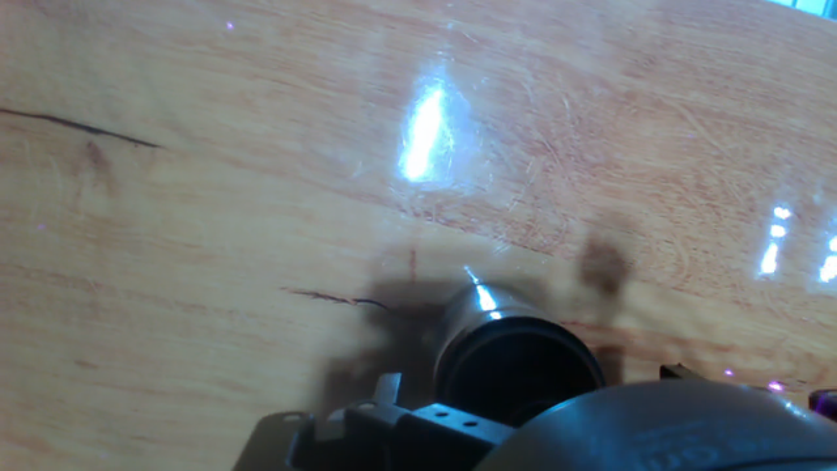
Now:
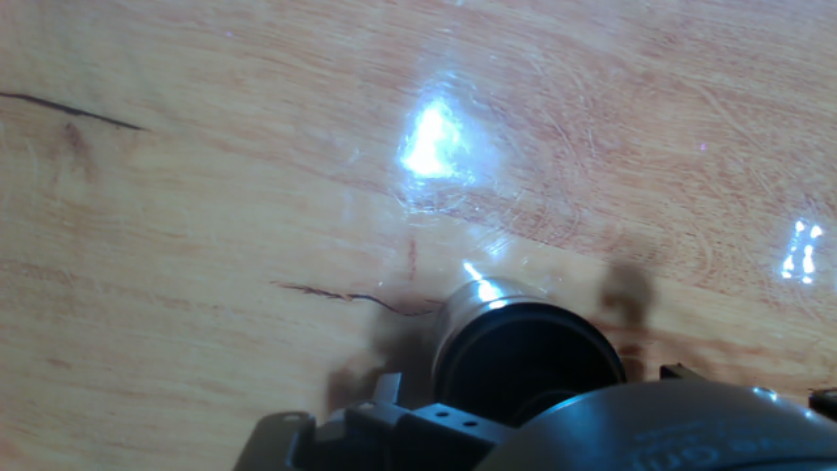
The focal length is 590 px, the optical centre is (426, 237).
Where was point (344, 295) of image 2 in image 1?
[349, 299]
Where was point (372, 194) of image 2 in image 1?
[374, 206]
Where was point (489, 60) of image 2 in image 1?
[483, 81]
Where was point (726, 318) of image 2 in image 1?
[701, 318]
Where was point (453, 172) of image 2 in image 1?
[450, 185]
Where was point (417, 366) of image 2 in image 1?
[416, 366]
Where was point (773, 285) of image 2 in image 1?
[744, 288]
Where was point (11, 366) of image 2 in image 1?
[40, 368]
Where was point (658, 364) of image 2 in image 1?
[638, 361]
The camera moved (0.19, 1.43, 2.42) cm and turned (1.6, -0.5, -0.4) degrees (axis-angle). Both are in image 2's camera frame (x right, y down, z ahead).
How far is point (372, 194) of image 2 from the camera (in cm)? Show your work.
Same point in image 1: (374, 206)
Lens distortion: small
Corrected for the turn = (374, 206) rotated by (-1.6, 0.5, 0.4) degrees = (379, 222)
Shift in y = 222 - 194 = 28 px
Pixels from centre = 222 - 237 = -15 px
Depth = (focal length * move down - pixels from centre * move ahead) / shift = (590 * 1.43 - (-15) * 2.42) / 28 = (843.7 - (-36.3)) / 28 = 880 / 28 = 31.4 cm
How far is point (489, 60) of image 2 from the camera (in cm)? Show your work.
Same point in image 1: (483, 81)
Lens distortion: small
Corrected for the turn = (483, 81) rotated by (-1.6, 0.5, 0.4) degrees = (489, 99)
Shift in y = 99 - 60 = 39 px
Pixels from centre = 99 - 237 = -138 px
Depth = (focal length * move down - pixels from centre * move ahead) / shift = (590 * 1.43 - (-138) * 2.42) / 39 = (843.7 - (-333.96)) / 39 = 1177.66 / 39 = 30.2 cm
